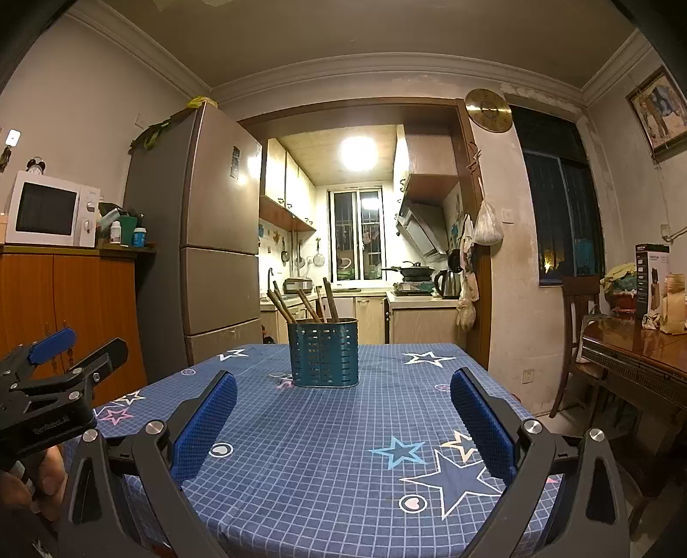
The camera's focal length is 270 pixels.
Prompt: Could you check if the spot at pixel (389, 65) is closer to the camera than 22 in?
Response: no

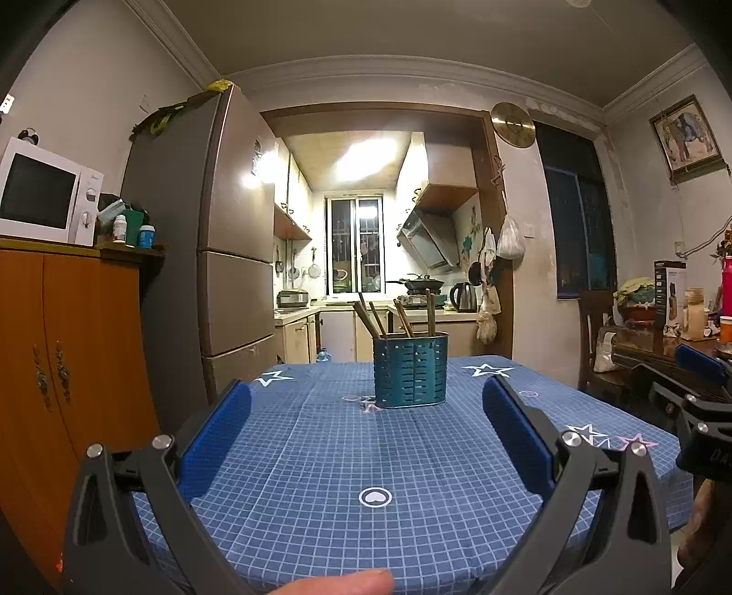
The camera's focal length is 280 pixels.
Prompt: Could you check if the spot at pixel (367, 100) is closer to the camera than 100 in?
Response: yes

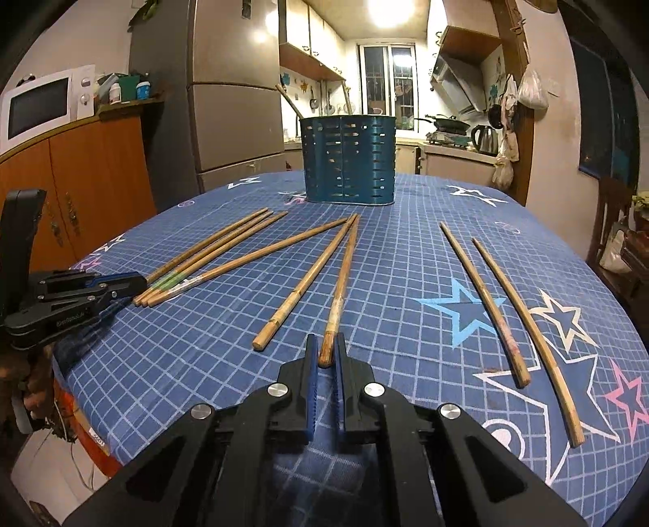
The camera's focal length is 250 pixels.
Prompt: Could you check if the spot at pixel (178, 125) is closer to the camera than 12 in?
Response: no

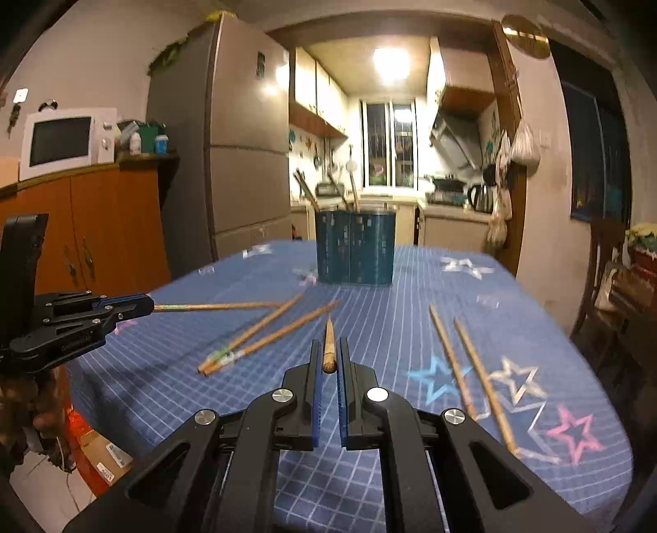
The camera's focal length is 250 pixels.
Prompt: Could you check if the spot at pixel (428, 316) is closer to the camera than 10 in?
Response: no

